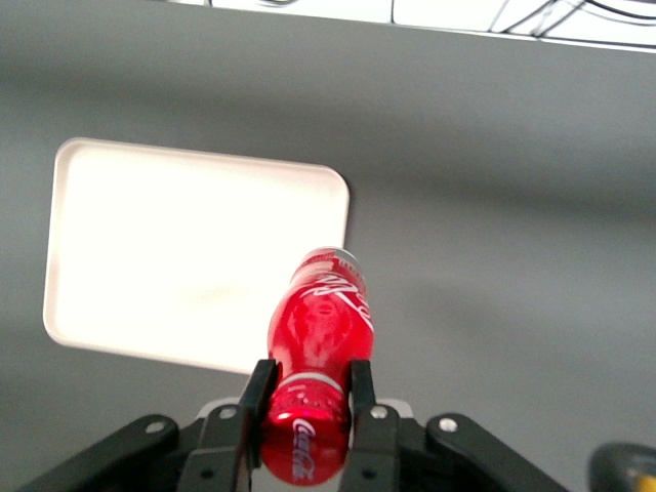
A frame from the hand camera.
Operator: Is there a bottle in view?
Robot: Yes
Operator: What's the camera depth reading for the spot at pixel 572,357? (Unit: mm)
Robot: About 484 mm
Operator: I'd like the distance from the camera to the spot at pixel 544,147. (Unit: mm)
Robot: About 477 mm
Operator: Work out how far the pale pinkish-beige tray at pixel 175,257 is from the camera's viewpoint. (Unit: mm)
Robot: About 508 mm
